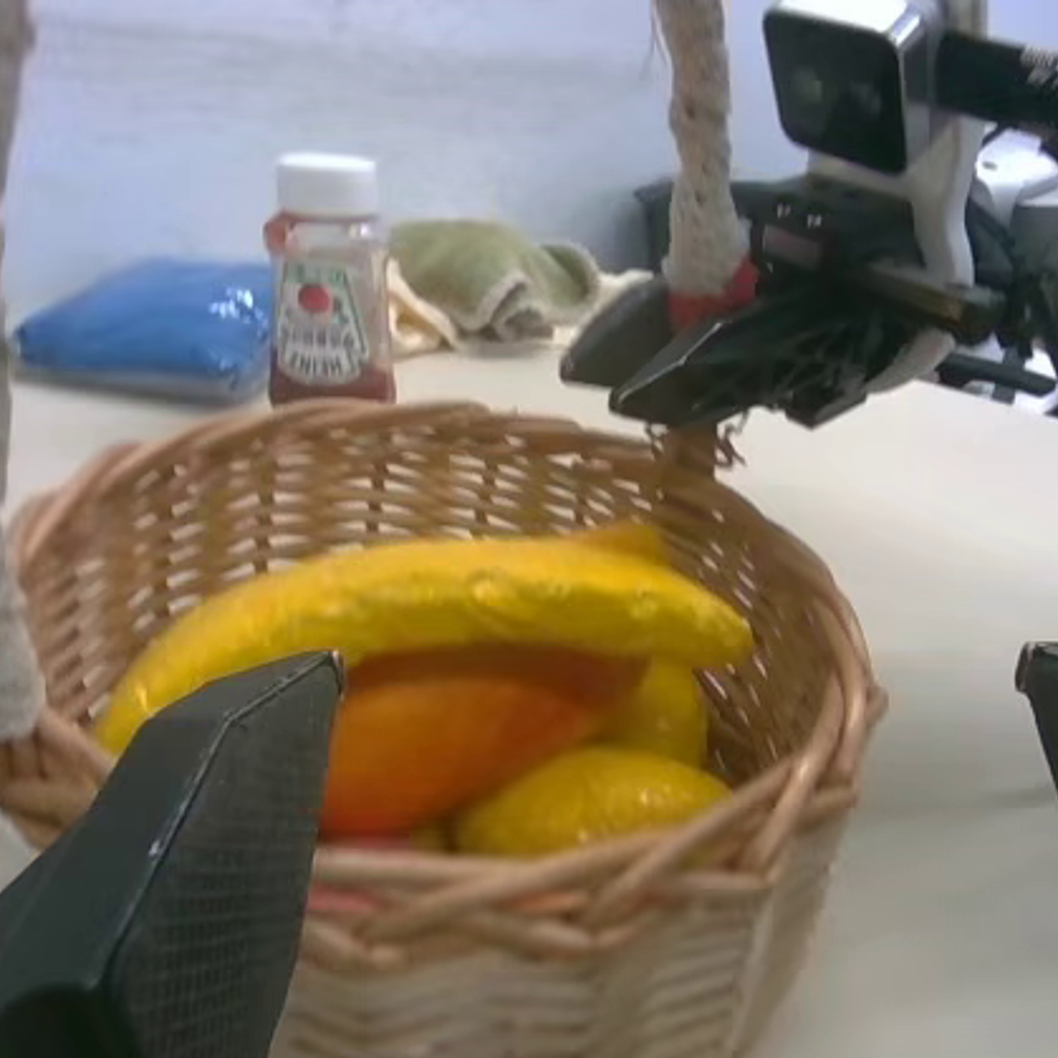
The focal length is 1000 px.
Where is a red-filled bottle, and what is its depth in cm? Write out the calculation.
Location: (326, 238)
Opposite edges: (277, 279), (386, 276)
Size in pixels = √((386 − 277)² + (279 − 276)²) = 109 px
Physical size ≈ 5.6 cm
Depth = focal length × physical size / size in pixels = 1000 × 5.6 / 109 = 51.4 cm
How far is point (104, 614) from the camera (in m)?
0.250
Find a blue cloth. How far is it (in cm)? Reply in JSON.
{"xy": [180, 329], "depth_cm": 59.9}
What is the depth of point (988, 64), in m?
0.222
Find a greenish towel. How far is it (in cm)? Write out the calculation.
Location: (506, 289)
Opposite edges: (405, 281), (599, 281)
Size in pixels = 599 − 405 = 194 px
Physical size ≈ 14.7 cm
Depth = focal length × physical size / size in pixels = 1000 × 14.7 / 194 = 75.8 cm
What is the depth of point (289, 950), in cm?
8.3
